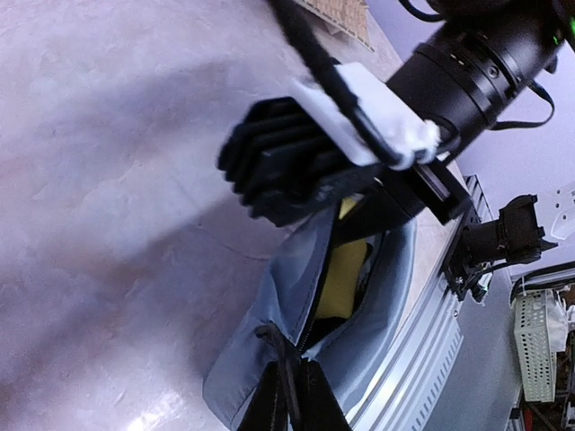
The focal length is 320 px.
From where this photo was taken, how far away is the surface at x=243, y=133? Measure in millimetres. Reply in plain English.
Roughly 85 millimeters from the viewpoint.
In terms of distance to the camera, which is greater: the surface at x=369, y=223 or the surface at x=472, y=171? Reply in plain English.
It's the surface at x=472, y=171.
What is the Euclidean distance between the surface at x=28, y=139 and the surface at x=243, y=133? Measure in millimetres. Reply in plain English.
Roughly 156 millimeters.
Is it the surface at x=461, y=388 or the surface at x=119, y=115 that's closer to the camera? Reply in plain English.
The surface at x=119, y=115 is nearer.
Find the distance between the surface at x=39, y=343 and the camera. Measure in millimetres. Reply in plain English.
About 124 millimeters from the camera.
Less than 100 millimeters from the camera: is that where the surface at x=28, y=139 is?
no
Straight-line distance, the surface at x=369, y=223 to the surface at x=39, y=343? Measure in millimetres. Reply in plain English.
190 millimeters or so.
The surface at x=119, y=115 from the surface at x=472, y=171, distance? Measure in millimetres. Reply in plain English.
roughly 651 millimeters
